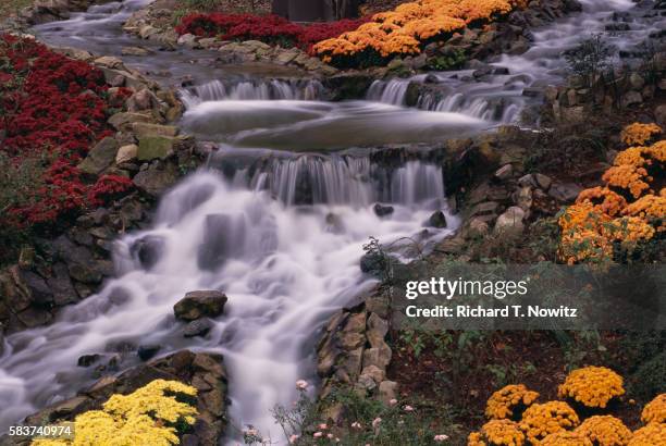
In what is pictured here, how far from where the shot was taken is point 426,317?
25.5 ft

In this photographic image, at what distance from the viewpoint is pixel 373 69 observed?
54.7 ft

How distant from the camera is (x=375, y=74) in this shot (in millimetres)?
16109

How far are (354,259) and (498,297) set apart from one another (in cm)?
267

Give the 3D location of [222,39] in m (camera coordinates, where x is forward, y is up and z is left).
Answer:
(20.17, 4.85, 2.92)

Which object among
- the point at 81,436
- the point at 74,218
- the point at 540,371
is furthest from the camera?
the point at 74,218

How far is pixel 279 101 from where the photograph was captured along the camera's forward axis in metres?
15.6

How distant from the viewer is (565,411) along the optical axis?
19.9 feet

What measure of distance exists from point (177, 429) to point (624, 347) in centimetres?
406

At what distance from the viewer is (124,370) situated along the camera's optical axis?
798 cm

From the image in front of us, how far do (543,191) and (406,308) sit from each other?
9.34 feet

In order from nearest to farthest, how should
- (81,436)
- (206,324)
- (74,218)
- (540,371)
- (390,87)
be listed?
(81,436) < (540,371) < (206,324) < (74,218) < (390,87)

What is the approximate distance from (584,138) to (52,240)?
7.24 metres

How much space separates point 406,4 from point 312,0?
2.70m

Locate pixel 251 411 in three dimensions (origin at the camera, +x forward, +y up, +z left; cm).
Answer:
(746, -184, 79)

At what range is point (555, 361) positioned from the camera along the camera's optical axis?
718 centimetres

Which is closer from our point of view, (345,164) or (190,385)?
(190,385)

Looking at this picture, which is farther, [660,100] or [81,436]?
[660,100]

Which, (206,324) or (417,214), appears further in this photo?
(417,214)

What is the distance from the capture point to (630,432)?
18.8ft

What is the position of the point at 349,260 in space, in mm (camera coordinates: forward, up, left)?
(9734, -479, -215)

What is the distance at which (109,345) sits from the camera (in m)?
8.56

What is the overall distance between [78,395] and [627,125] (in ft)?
25.9
